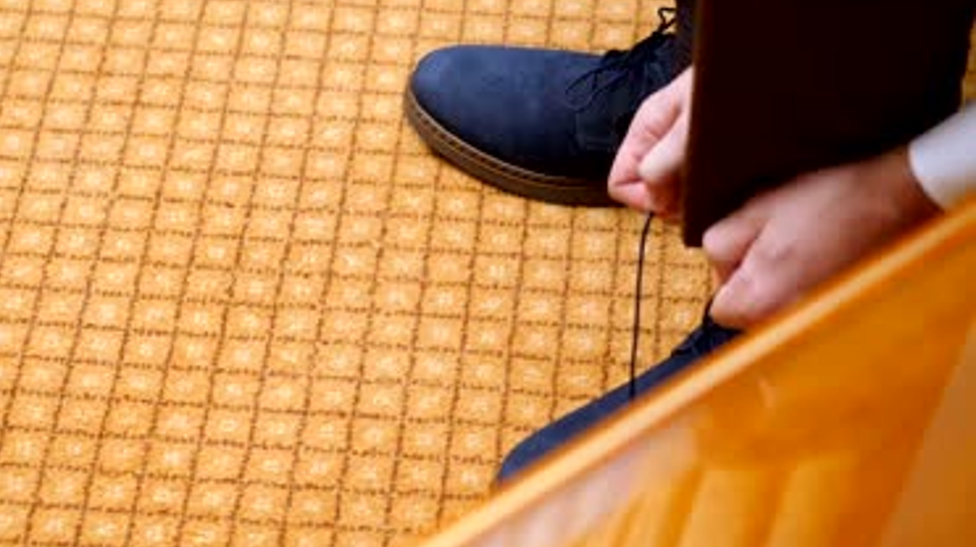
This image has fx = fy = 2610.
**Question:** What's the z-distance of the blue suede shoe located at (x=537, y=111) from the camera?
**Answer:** 1.81 metres.

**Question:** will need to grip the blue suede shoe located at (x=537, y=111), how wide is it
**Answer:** 0.11 metres.

